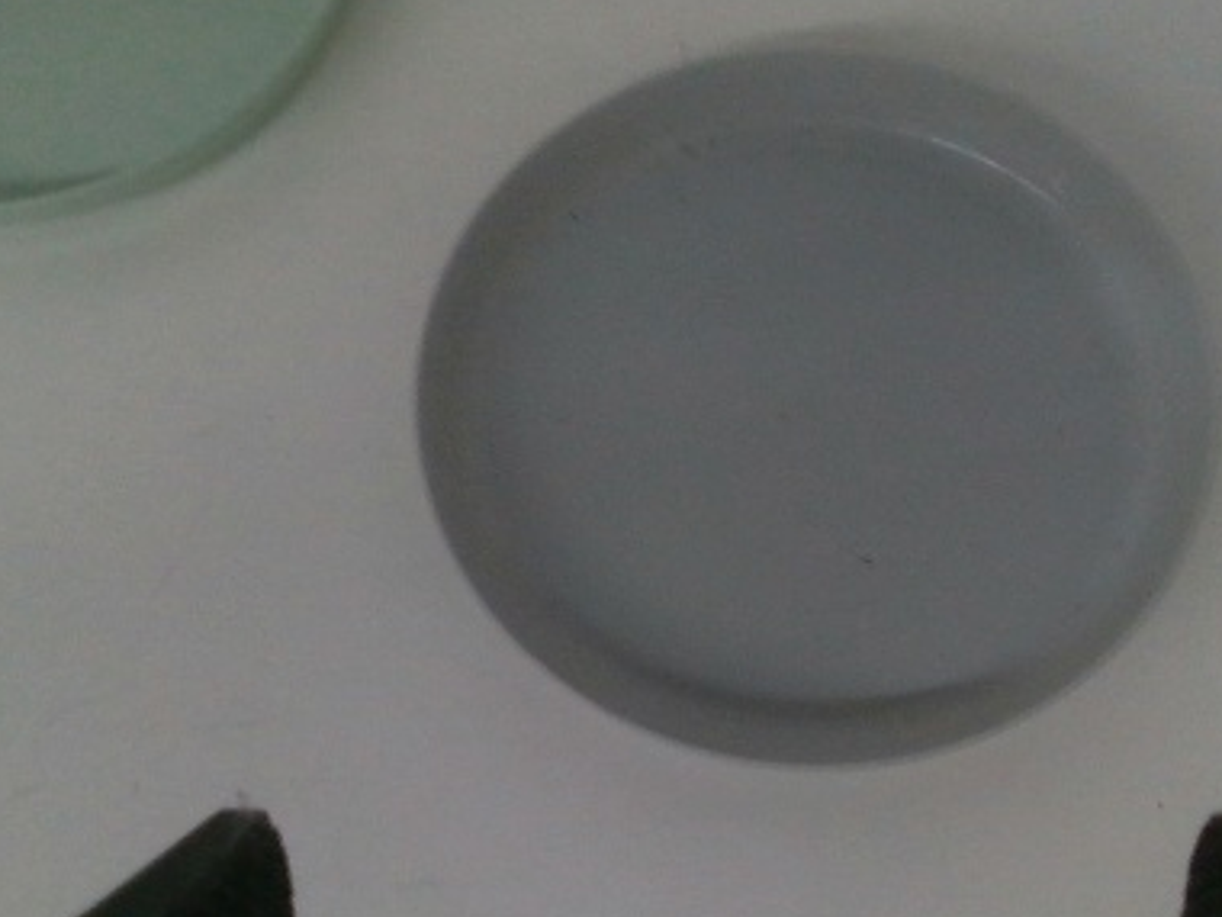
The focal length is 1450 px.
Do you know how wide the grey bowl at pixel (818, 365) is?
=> About 19.4 cm
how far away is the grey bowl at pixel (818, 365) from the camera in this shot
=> About 36.8 cm
